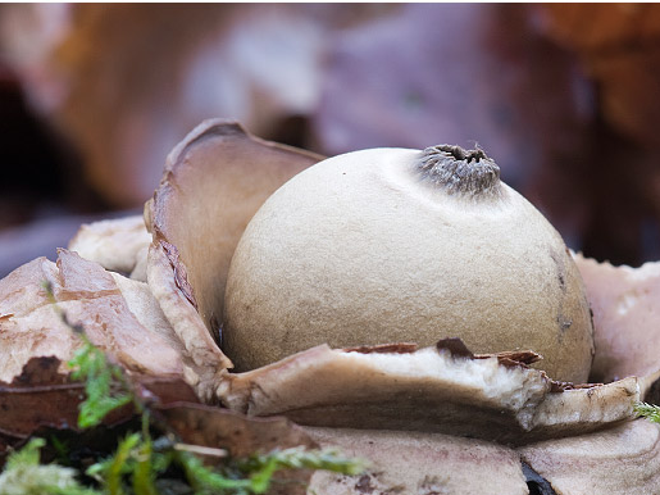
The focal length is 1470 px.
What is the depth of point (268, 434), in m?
0.129
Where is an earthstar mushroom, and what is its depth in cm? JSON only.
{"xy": [410, 377], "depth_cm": 13.4}
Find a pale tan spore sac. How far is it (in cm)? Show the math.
Pixel: (405, 264)
Endpoints: (233, 257), (579, 275)
Size in the image = √((579 - 233)² + (275 - 257)²) = 346 px
Actual size ≈ 3.5 cm
Depth = focal length · actual size / size in the image = 1470 · 3.5 / 346 = 14.9 cm
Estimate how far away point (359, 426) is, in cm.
14.0
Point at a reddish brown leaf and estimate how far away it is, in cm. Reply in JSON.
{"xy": [33, 405], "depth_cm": 13.3}
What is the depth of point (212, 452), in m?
0.128
